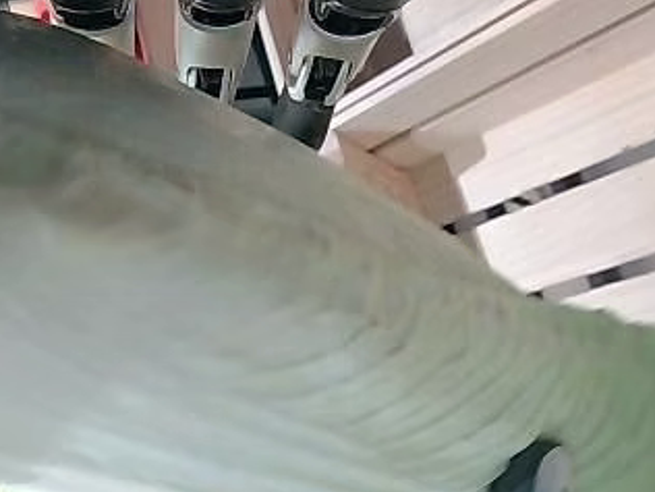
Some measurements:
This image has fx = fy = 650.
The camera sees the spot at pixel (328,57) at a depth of thirteen centimetres.
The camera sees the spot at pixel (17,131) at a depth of seven centimetres.
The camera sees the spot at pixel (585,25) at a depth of fifty centimetres.
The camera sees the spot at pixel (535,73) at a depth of fifty-four centimetres.
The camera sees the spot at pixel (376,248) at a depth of fifteen centimetres.
